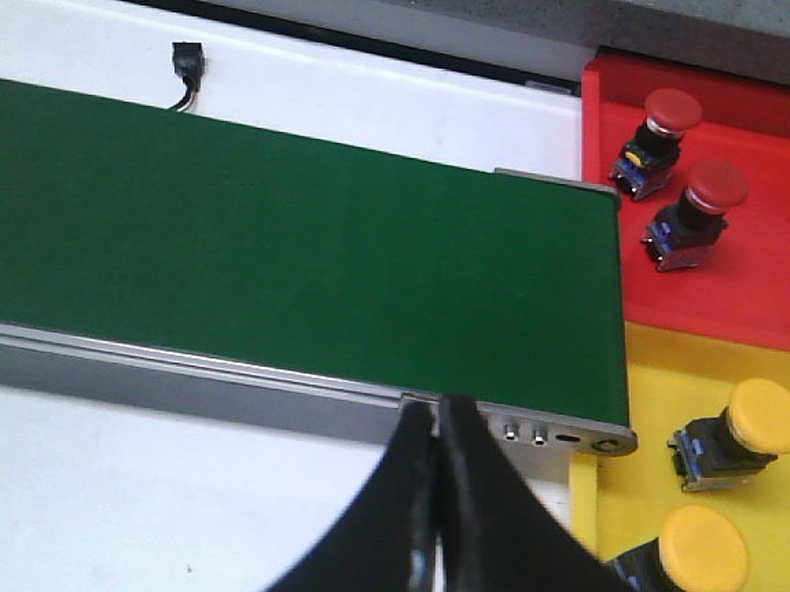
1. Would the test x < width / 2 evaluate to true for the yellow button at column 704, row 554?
no
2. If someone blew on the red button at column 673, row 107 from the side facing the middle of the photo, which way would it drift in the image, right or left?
right
